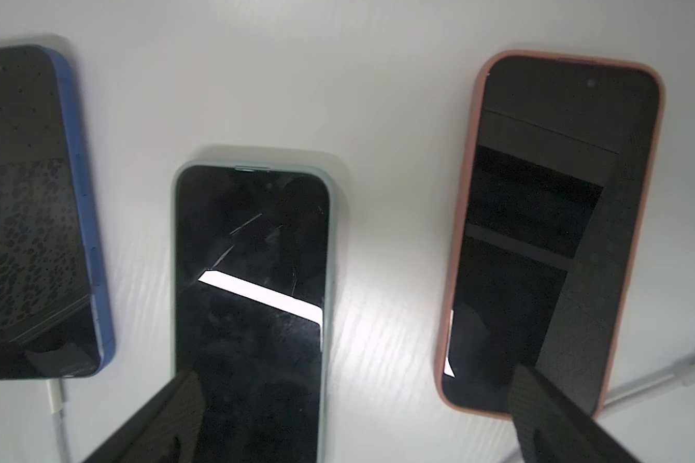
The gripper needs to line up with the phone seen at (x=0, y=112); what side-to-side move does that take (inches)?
Left by 6.4 in
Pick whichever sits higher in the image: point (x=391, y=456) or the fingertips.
The fingertips
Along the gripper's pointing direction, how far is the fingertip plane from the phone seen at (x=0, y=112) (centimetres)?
9.3 cm
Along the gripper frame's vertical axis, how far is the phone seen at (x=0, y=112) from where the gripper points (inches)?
Up by 1.8 in
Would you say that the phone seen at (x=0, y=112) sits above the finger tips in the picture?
Yes
